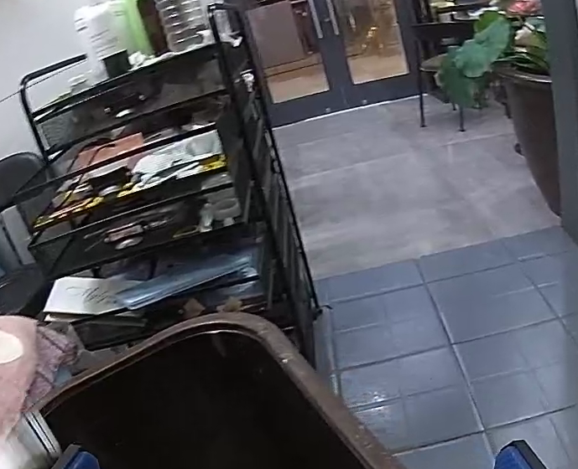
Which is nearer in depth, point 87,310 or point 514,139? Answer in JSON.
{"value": "point 87,310"}
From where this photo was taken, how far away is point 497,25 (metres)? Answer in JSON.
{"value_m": 1.7}
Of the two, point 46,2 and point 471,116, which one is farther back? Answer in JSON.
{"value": "point 471,116"}
